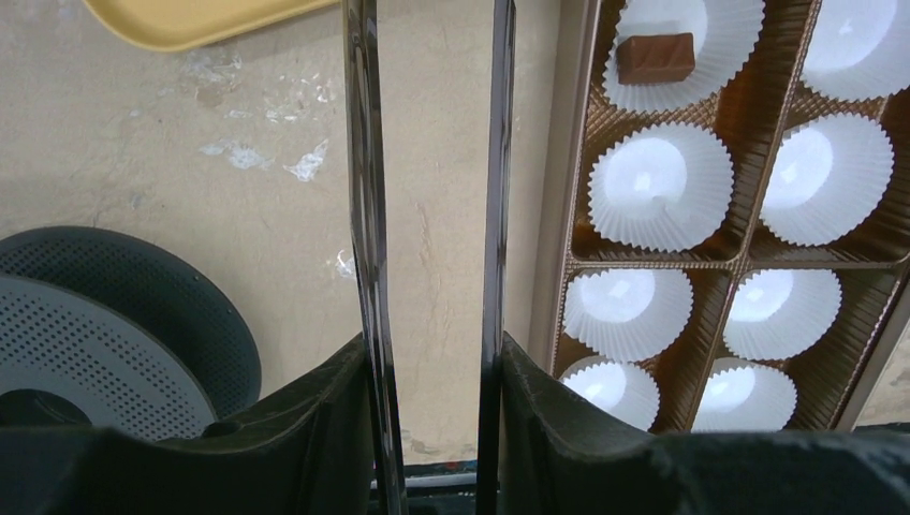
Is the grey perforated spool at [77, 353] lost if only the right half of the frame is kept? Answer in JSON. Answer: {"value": "yes"}
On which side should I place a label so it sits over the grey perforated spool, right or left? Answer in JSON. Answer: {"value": "left"}
